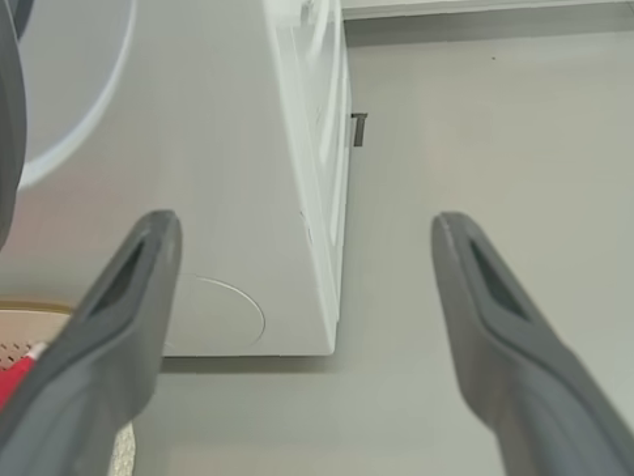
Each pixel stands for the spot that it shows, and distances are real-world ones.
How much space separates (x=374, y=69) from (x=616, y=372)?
626 millimetres

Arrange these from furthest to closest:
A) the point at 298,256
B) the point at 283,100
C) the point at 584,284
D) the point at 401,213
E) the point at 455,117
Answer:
the point at 455,117, the point at 401,213, the point at 584,284, the point at 298,256, the point at 283,100

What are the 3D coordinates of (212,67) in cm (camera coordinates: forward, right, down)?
(38.9, -6.5, -10.6)

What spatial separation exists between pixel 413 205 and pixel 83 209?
1.373 ft

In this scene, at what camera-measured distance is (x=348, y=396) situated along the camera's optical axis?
58.9 cm

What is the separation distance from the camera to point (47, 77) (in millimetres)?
418

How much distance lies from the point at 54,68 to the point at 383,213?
0.447 m

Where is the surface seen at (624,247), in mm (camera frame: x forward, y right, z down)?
(693, 320, 8)

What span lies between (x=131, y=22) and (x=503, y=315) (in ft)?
1.124

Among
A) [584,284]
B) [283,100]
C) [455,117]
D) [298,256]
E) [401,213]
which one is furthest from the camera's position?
[455,117]

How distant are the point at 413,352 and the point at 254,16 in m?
0.367

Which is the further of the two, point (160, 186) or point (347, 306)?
point (347, 306)

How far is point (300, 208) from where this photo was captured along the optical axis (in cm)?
46.5

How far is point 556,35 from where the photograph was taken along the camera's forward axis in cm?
105.0

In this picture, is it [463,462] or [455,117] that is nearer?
[463,462]

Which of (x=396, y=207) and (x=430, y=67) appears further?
(x=430, y=67)

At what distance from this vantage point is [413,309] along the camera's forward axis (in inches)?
25.92

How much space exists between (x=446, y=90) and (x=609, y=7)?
379mm

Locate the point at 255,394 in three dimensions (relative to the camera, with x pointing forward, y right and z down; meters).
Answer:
(0.600, -0.058, 0.143)

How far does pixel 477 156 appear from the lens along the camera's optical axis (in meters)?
0.835

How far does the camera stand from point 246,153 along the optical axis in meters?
0.432

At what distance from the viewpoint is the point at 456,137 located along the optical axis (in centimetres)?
87.2

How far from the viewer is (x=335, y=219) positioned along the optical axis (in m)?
0.650
